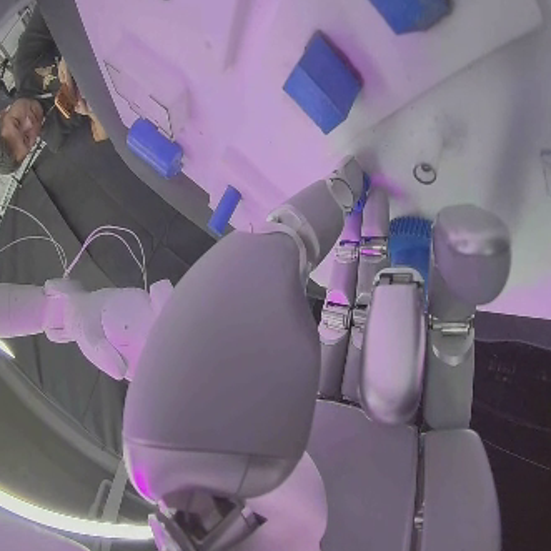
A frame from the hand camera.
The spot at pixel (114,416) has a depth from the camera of 105.1 centimetres.
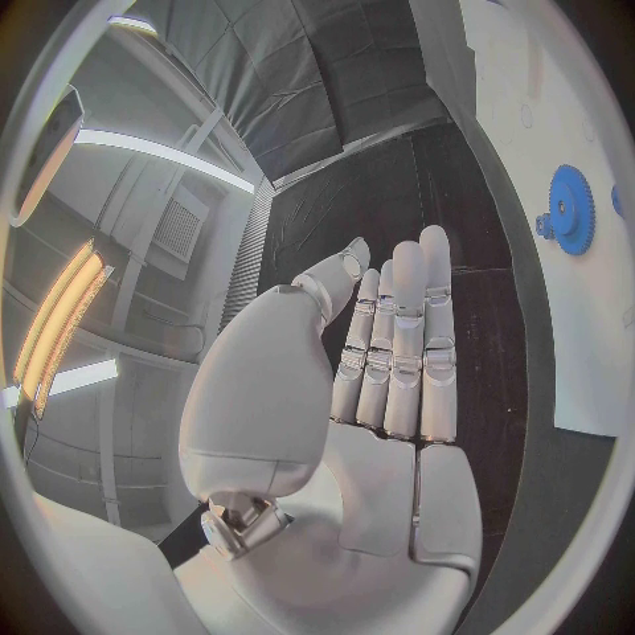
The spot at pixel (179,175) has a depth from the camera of 124.7 centimetres.
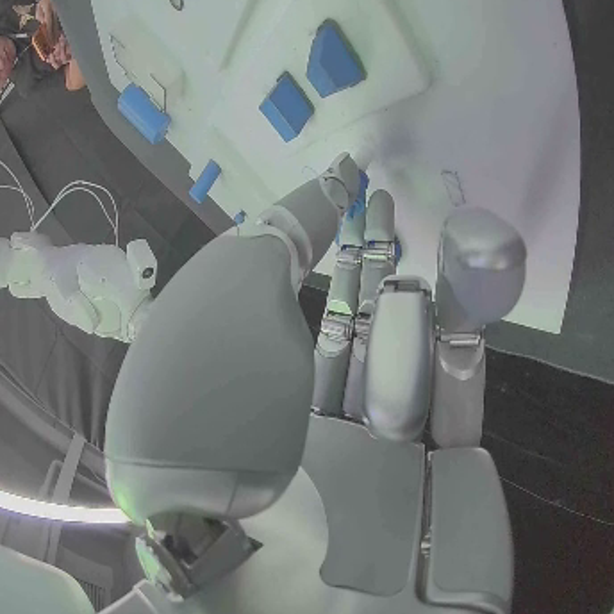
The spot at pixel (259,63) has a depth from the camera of 10.3 centimetres.
